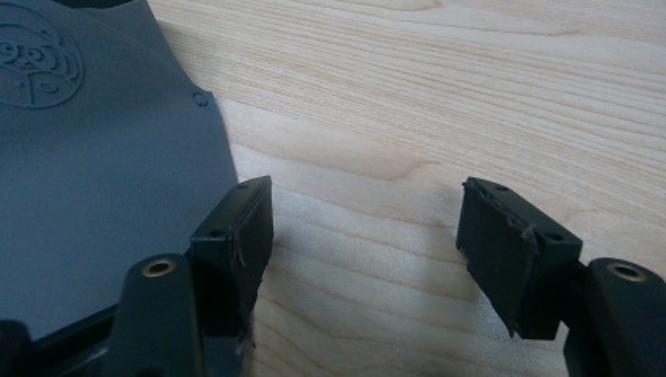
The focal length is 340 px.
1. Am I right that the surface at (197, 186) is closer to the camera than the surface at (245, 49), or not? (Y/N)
Y
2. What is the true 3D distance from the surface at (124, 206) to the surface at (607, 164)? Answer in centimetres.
16.5 cm
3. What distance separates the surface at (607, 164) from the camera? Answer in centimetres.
12.6 cm
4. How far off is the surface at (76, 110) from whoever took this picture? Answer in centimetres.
9.4 cm
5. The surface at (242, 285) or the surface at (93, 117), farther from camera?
The surface at (93, 117)
